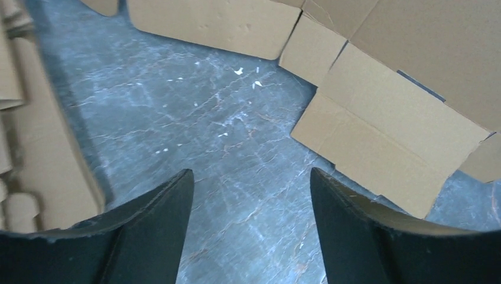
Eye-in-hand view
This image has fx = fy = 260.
The cardboard located at column 314, row 45 width?
[A] 5.4 cm [B] 18.2 cm [C] 9.9 cm [D] 2.9 cm
A
How far back from the lens is the cardboard located at column 314, row 45?
[A] 106.2 cm [B] 54.3 cm [C] 27.8 cm [D] 14.2 cm
C
